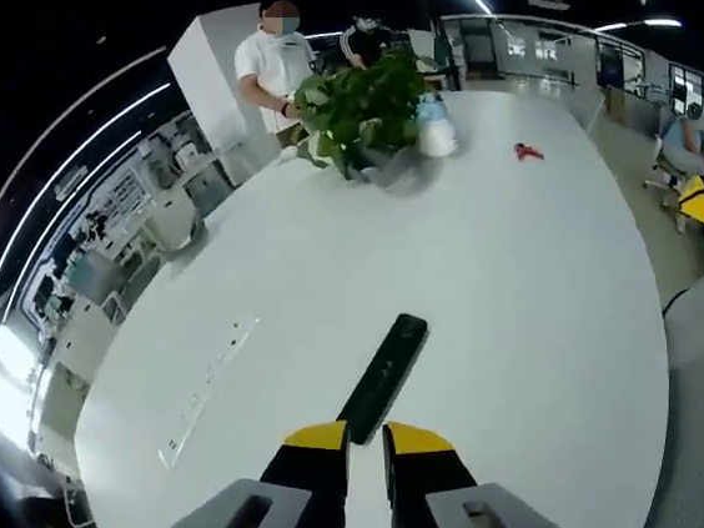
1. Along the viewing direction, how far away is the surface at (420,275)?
0.341 meters, roughly.
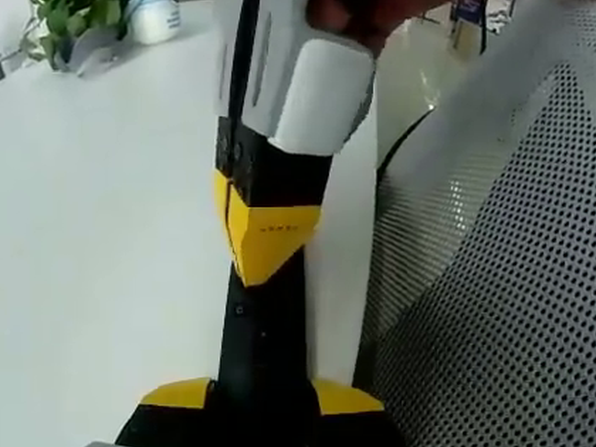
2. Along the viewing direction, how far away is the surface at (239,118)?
0.098 meters, roughly.
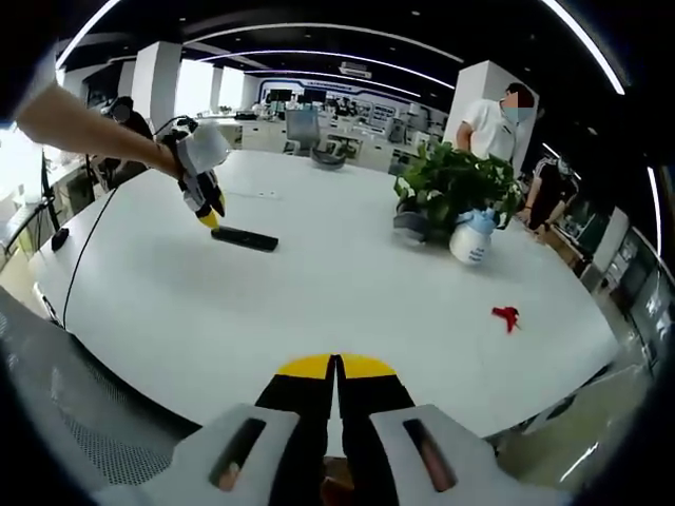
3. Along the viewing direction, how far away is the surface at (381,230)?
0.578 meters, roughly.
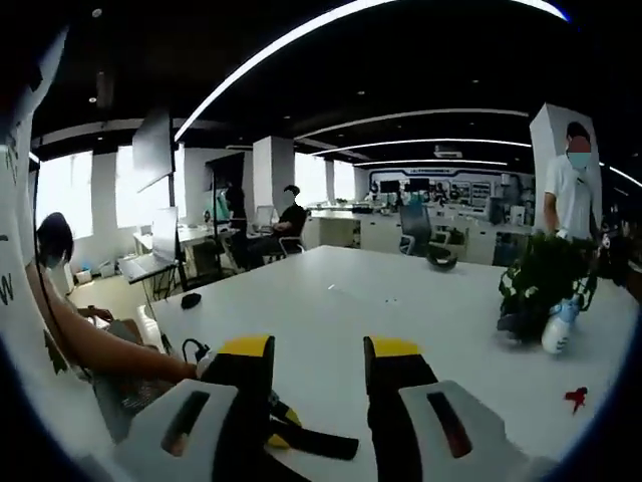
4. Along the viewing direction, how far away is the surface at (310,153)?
5.502 meters, roughly.
